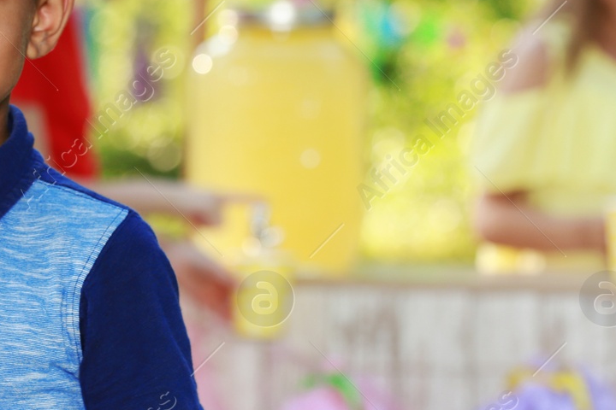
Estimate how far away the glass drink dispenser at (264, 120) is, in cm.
386.1
